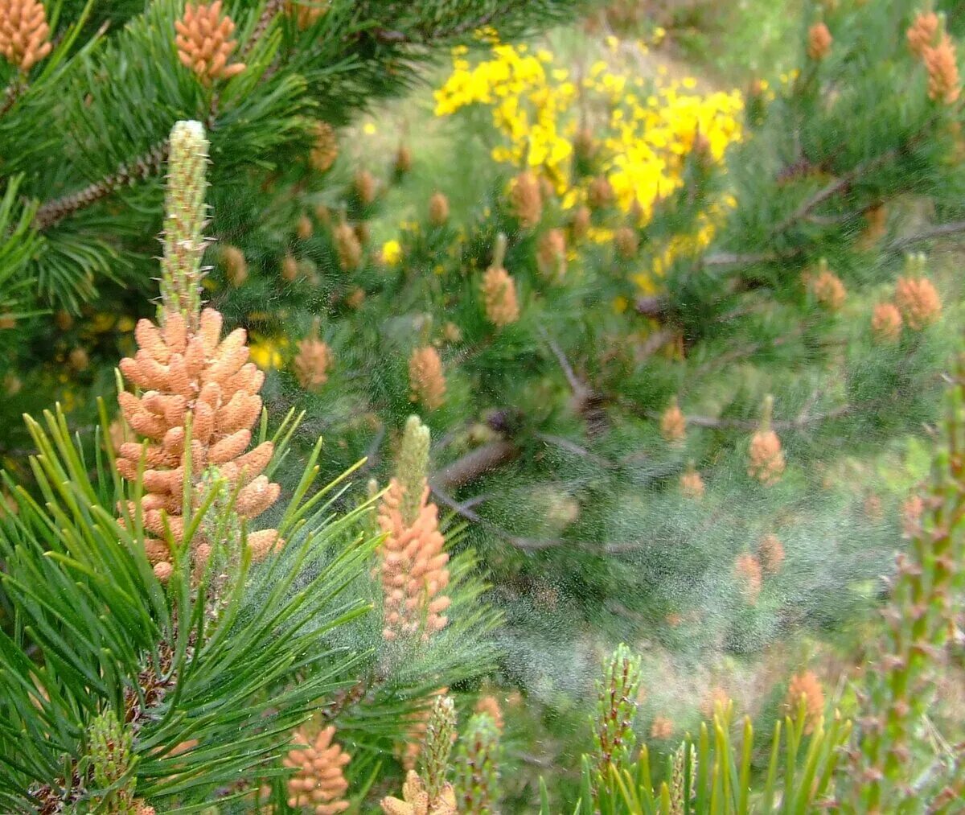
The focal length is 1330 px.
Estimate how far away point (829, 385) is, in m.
0.611
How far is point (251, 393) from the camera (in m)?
0.333
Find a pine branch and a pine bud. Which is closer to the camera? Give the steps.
Pine branch: at (101, 187), depth ~ 50.0 cm
Pine bud: at (413, 545), depth ~ 40.3 cm
Comparison: 40.3 < 50.0
Closer to the camera: pine bud
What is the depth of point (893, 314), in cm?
59.6
